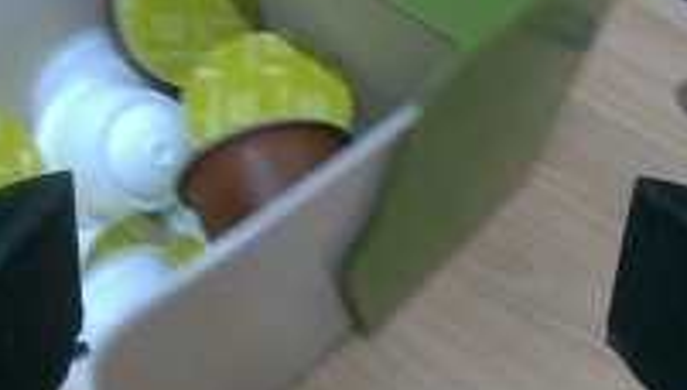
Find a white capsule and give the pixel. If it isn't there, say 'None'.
(114,145)
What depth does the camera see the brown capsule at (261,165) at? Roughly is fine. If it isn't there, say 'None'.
19 centimeters
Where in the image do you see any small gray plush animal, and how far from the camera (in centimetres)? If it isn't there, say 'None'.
None
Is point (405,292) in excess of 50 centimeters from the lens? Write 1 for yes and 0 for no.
0
